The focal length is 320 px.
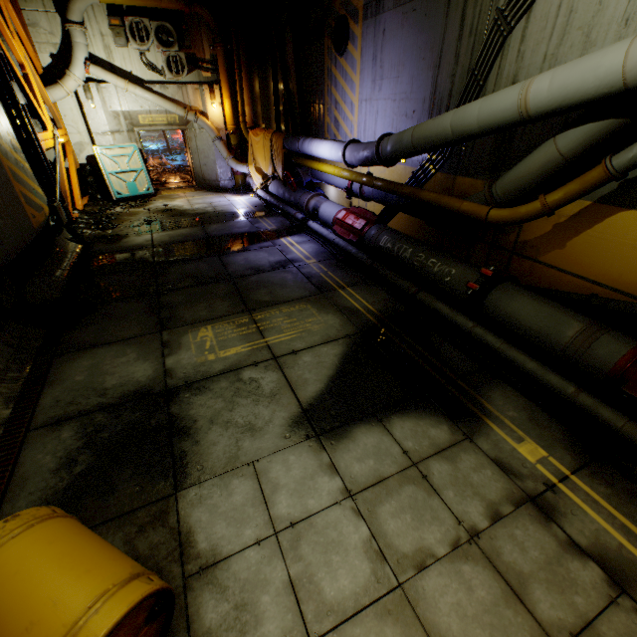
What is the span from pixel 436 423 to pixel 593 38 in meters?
5.24

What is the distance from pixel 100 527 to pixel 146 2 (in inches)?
627

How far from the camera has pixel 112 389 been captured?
4223 millimetres

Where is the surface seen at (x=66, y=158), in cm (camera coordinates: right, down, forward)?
(-1008, -638, 1272)

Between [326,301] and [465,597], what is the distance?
4566 mm

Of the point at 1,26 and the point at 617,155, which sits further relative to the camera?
the point at 1,26

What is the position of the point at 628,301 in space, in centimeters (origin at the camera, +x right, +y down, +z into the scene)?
(425, -24, 436)

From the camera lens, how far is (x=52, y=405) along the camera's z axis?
400 centimetres

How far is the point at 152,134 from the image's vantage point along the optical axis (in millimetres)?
46406

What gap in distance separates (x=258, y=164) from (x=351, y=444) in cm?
1306

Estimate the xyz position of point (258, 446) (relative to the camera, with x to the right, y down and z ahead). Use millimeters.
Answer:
(-658, 1398, 3480)

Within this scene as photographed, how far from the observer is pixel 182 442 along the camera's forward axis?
3.53 metres

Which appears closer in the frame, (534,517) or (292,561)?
(292,561)

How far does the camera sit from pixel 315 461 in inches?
131

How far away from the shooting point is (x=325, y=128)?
34.6 ft

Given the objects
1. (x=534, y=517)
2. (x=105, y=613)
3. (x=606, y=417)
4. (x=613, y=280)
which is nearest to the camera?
(x=105, y=613)

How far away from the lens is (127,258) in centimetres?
807

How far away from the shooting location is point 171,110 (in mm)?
12945

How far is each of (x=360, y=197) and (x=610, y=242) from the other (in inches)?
210

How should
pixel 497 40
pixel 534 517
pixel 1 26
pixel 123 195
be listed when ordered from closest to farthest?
1. pixel 534 517
2. pixel 497 40
3. pixel 1 26
4. pixel 123 195

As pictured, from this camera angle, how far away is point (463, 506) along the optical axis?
2.93 m

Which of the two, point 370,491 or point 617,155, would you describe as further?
point 617,155

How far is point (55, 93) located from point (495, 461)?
16.5m
